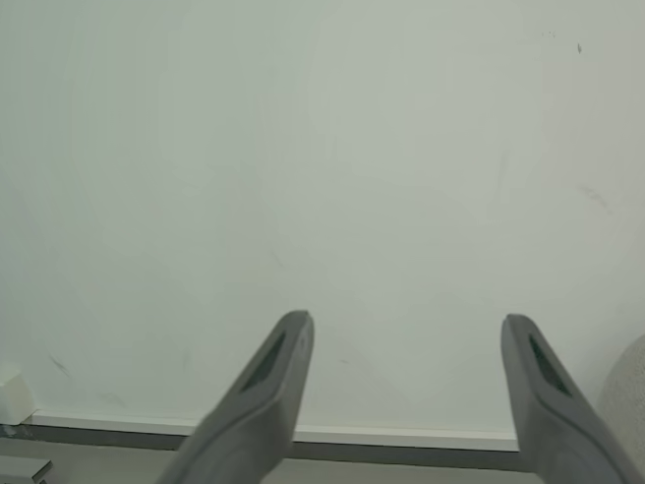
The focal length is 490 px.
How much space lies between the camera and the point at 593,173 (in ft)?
1.719

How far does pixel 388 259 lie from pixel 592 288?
27.1 centimetres

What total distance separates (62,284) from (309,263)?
0.443 metres

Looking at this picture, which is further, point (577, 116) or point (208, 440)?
point (577, 116)

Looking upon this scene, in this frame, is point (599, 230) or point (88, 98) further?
point (88, 98)

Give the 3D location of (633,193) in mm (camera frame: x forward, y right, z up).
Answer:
(512, 359, 61)

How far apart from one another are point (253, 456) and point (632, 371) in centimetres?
45.2

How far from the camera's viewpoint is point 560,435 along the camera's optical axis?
6.9 cm

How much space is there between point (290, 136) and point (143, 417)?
607mm

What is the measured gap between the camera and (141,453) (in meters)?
0.926

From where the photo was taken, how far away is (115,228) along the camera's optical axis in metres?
0.790

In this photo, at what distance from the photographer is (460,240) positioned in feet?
1.988

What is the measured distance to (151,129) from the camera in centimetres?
71.2

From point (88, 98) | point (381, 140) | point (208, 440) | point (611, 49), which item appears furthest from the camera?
point (88, 98)

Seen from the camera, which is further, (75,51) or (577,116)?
(75,51)

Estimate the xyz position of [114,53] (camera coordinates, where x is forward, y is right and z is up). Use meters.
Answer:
(0.695, -0.263, 0.239)

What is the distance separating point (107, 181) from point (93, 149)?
0.153 feet

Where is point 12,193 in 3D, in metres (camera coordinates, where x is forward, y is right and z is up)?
(0.835, -0.473, 0.071)

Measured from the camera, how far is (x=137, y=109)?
2.330ft

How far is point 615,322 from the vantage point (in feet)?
1.849

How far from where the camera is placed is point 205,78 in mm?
660

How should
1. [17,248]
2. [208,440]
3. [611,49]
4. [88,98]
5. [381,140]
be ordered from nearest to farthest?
[208,440] → [611,49] → [381,140] → [88,98] → [17,248]

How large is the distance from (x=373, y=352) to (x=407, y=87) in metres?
0.372
